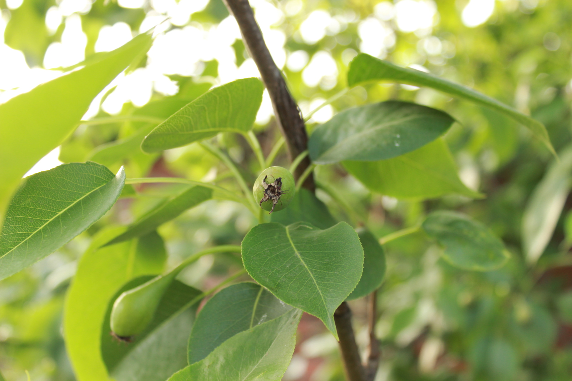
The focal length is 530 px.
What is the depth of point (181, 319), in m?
0.241
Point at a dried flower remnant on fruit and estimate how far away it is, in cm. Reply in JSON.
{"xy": [272, 192], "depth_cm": 18.3}
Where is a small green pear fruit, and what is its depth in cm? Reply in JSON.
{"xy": [274, 188], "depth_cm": 18.2}
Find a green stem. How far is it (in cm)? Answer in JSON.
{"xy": [189, 182], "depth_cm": 21.5}
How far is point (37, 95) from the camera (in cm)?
13.3
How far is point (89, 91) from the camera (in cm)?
13.8
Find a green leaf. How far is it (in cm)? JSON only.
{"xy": [423, 79], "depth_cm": 21.2}
